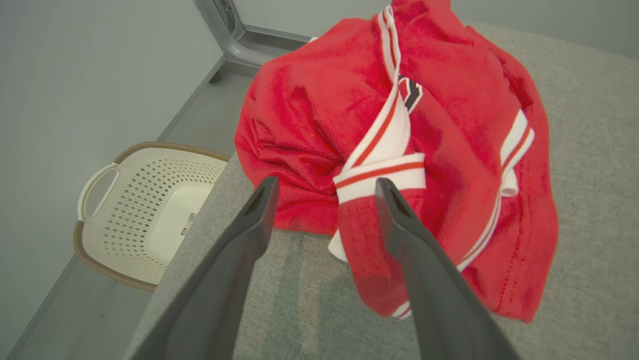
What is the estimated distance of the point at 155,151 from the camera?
48.6 centimetres

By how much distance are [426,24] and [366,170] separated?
0.160 m

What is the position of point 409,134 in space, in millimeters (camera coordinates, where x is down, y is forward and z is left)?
(-21, 140, -52)

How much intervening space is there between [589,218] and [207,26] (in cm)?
72.3

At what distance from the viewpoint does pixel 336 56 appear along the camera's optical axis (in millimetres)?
197

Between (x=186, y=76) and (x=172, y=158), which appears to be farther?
(x=186, y=76)

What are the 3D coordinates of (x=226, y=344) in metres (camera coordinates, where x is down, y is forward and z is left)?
(0.045, 0.062, 0.024)

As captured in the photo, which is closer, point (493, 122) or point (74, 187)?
point (493, 122)

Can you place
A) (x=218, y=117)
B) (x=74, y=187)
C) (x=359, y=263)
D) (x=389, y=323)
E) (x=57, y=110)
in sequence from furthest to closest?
(x=218, y=117) > (x=74, y=187) > (x=57, y=110) > (x=389, y=323) > (x=359, y=263)

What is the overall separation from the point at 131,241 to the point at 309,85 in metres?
0.531

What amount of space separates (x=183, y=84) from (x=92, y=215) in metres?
0.330

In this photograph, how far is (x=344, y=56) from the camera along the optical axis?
196 mm

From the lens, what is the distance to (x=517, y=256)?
124 millimetres

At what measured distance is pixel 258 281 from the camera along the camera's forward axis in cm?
15.8

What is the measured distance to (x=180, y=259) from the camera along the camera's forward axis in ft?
0.596

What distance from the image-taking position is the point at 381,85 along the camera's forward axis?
0.172 m

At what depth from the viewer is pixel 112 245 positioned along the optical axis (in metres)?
0.452
